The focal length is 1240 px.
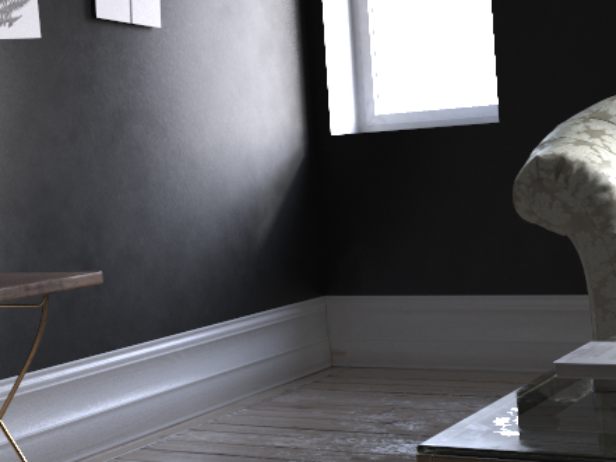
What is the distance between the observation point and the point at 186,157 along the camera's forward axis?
4912 mm

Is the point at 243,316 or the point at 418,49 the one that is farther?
the point at 418,49

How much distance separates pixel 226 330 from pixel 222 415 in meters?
0.40

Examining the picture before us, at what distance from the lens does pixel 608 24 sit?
5156 mm

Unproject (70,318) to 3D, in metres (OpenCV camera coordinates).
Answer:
(-0.82, 0.30, 4.26)

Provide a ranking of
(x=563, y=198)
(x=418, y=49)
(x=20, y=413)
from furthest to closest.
(x=418, y=49) > (x=20, y=413) > (x=563, y=198)

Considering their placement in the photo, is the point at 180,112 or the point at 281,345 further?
the point at 281,345

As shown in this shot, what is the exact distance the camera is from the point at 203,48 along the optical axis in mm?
5039

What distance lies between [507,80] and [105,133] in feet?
6.15

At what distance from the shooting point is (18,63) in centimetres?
406

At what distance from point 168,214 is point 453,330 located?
1.51 meters

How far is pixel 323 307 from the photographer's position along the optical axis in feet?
19.2

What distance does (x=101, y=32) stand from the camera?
4446mm

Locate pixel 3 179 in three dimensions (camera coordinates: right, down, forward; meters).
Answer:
(-0.99, -0.17, 3.98)

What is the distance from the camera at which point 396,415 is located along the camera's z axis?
467 cm

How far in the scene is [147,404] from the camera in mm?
4591

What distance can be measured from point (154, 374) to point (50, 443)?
0.64 m

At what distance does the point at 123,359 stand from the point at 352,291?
1601mm

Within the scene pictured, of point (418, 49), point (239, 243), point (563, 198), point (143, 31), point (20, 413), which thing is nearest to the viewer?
point (563, 198)

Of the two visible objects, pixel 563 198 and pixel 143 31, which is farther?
pixel 143 31

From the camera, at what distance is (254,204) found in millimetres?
5365

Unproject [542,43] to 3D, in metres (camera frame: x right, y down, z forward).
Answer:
(1.00, -0.80, 5.30)

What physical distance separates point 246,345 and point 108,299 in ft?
3.08
